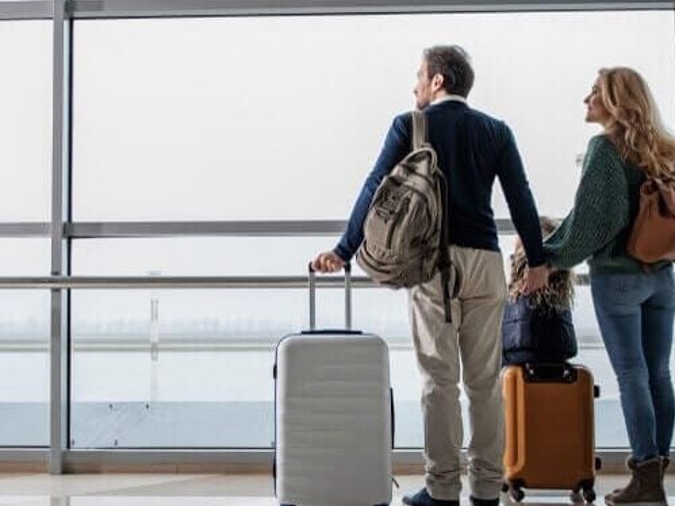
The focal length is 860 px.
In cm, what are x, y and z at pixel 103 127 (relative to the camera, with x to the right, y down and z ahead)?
(-105, -56, 377)

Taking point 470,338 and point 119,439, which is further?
point 119,439

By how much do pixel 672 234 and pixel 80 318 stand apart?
233cm

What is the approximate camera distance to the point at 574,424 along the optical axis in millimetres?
3091

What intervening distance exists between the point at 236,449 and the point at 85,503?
78cm

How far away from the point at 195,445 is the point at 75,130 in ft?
4.86

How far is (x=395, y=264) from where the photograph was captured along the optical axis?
106 inches

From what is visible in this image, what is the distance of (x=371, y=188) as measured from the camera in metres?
2.80

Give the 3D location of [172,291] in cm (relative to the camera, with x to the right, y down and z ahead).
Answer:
(-71, 17, 367)

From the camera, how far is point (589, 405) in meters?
3.10

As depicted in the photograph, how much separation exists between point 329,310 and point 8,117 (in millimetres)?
1676

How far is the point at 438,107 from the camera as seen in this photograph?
2836mm

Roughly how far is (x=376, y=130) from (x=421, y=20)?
1.75ft

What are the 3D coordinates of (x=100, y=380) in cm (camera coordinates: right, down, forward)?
(-102, 55, 364)

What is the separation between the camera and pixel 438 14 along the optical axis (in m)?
3.90

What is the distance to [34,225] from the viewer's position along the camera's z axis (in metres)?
3.56

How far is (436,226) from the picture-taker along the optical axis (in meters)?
2.69

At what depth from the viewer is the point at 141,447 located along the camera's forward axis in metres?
3.60

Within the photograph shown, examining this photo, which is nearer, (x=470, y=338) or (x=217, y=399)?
(x=470, y=338)

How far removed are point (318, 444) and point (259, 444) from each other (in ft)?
3.40

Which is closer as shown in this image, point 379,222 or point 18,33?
point 379,222
